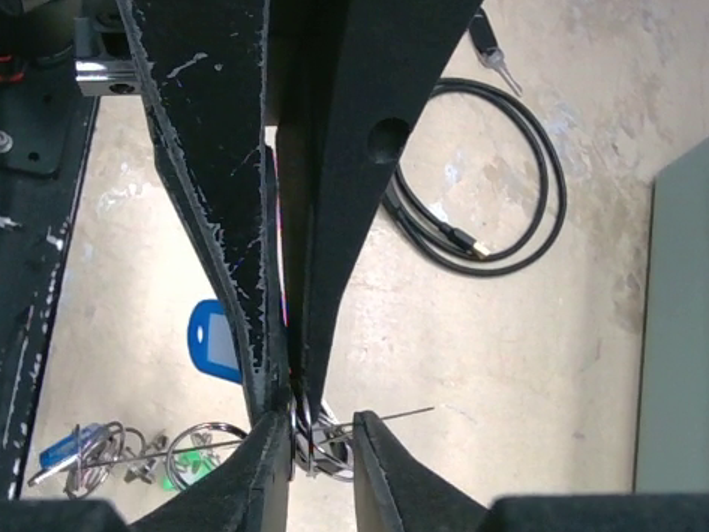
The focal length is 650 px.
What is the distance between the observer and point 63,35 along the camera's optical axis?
38.8 centimetres

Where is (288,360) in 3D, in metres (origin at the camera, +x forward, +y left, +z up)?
(0.150, 0.015, -0.022)

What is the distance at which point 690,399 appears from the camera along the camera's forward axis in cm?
44.9

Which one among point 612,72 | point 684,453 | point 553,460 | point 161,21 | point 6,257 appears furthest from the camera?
point 612,72

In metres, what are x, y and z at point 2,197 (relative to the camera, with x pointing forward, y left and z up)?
(0.381, 0.211, 0.041)

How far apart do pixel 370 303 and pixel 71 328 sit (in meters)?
0.194

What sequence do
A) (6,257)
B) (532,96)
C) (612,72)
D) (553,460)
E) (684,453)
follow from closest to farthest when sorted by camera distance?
(6,257), (684,453), (553,460), (532,96), (612,72)

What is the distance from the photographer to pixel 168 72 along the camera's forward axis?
0.316 feet

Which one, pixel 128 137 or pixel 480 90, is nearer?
pixel 128 137

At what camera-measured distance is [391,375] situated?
17.42 inches

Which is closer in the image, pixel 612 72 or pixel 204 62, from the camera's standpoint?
pixel 204 62

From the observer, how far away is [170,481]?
14.83 inches

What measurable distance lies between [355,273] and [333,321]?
311 millimetres

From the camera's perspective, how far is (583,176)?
0.551 m

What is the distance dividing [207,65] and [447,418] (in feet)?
1.270

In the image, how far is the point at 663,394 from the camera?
0.480 metres

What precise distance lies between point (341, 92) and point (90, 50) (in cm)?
7.9

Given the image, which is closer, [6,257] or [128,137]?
[6,257]

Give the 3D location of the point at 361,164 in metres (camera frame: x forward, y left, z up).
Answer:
(0.119, -0.001, 0.018)

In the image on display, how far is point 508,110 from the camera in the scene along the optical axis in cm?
53.9

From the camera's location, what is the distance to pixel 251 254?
12.6 cm

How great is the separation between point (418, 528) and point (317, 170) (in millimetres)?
69
